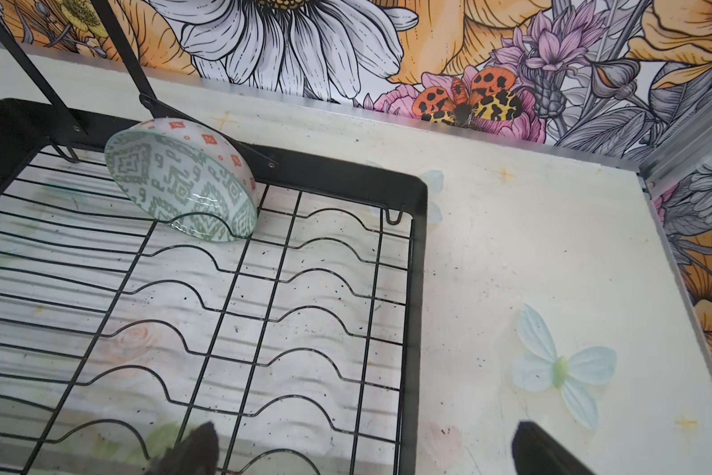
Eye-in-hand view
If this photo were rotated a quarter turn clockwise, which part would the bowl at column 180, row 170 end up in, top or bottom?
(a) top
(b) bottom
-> (a) top
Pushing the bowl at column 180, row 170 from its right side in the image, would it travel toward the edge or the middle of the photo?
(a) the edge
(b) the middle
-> (a) the edge
